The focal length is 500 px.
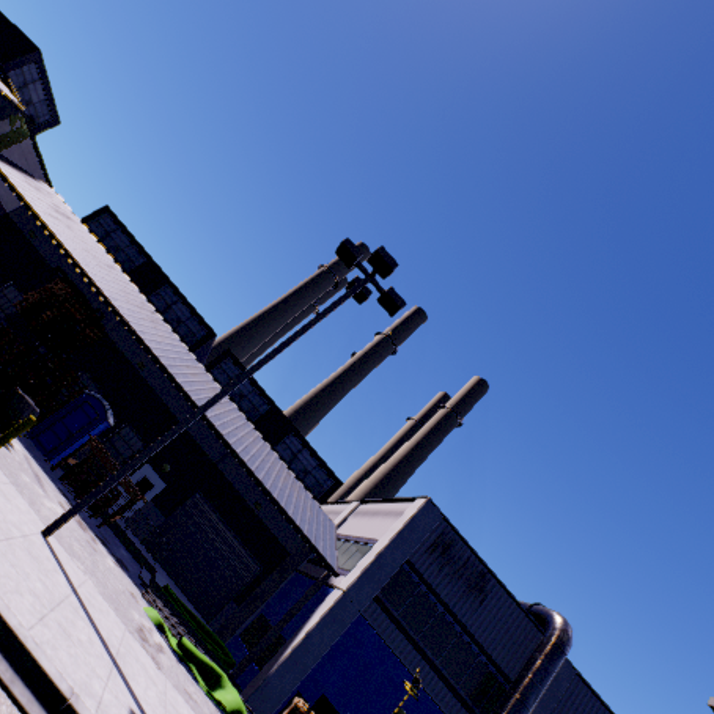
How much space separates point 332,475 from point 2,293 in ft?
68.0

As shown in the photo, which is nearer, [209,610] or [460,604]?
[460,604]

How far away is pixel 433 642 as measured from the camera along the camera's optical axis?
779 inches

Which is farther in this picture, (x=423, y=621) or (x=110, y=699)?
(x=423, y=621)

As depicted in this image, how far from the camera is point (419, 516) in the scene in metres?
20.7

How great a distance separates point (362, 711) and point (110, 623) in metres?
12.4

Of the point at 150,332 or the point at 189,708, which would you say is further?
the point at 150,332

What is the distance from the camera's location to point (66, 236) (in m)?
21.5

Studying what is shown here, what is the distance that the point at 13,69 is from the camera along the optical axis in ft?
73.5

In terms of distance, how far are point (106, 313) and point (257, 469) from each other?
12430mm

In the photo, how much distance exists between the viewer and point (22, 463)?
13783mm

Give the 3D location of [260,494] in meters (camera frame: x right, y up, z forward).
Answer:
(-5.18, -7.17, 25.90)

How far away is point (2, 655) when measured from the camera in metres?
5.28

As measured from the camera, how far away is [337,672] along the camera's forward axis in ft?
59.5

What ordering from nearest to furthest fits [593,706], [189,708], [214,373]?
[189,708] < [593,706] < [214,373]

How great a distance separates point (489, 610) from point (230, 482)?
43.5ft

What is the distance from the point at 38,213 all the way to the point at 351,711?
23.1m

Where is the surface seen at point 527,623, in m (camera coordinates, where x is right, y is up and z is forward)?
(6.74, -10.78, 21.23)

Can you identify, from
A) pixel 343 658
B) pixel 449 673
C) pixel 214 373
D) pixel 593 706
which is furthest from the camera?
pixel 214 373

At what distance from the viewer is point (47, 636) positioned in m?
6.21

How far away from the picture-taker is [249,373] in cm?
1186

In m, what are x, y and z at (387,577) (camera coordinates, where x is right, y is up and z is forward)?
(1.05, -8.45, 19.51)

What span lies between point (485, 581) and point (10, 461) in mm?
17821
